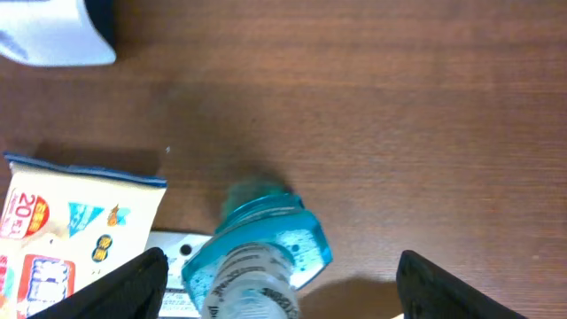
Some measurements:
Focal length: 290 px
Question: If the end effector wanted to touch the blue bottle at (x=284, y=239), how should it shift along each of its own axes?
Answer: right: 0.2 cm, then down: 4.6 cm, then forward: 6.7 cm

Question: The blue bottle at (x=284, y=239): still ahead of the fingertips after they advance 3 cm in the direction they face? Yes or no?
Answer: yes

